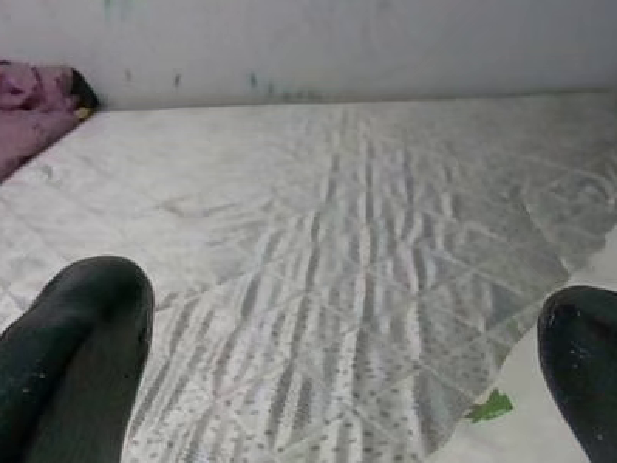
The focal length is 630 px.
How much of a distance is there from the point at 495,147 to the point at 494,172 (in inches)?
4.40

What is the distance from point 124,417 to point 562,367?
0.068m

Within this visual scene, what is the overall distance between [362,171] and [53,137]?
69.3cm

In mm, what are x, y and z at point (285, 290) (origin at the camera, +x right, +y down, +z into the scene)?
(-30, 75, 786)

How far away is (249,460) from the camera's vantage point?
548 millimetres

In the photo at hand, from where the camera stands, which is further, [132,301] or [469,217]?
[469,217]

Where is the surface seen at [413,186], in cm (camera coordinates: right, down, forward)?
(17.1, -7.2, 102.6)

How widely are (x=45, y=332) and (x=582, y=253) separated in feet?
2.743

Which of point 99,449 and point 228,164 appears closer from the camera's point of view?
point 99,449

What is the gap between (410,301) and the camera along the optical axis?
2.446ft

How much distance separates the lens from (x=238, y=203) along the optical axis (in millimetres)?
1014

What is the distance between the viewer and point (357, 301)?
0.755 m

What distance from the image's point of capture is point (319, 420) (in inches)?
23.10

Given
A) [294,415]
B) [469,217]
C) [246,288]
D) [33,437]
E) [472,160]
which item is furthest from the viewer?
[472,160]

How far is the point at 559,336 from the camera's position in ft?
0.320

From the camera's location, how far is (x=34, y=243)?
37.50 inches

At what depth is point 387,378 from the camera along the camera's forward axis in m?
0.631

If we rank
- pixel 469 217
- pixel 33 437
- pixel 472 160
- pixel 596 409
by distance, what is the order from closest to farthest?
1. pixel 33 437
2. pixel 596 409
3. pixel 469 217
4. pixel 472 160

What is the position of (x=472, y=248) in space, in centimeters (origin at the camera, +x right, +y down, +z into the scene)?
(22.1, 2.4, 84.4)

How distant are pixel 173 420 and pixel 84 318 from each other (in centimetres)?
55.8

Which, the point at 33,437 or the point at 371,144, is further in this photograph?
the point at 371,144

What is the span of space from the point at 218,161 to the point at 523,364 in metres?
0.821

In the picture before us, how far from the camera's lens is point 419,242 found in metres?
0.869
